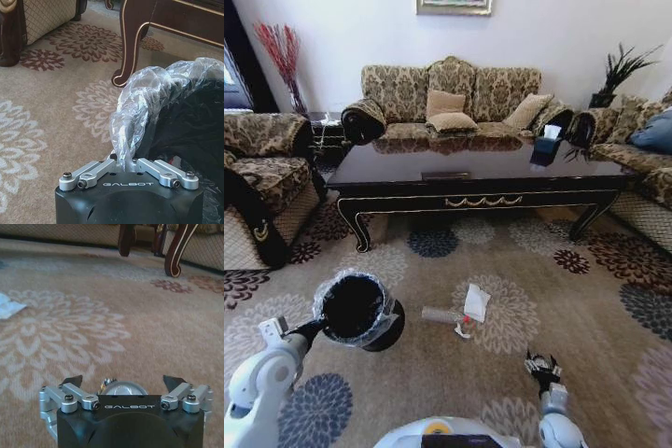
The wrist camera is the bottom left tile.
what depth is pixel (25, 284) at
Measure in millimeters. Approximately 623 mm.
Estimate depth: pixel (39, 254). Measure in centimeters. Approximately 116 cm.
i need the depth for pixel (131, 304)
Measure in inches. Approximately 23 in.
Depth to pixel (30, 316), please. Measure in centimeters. Approximately 43 cm.
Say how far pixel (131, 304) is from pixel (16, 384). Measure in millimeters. Approximately 408 mm.
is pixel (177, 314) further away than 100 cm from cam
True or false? False.
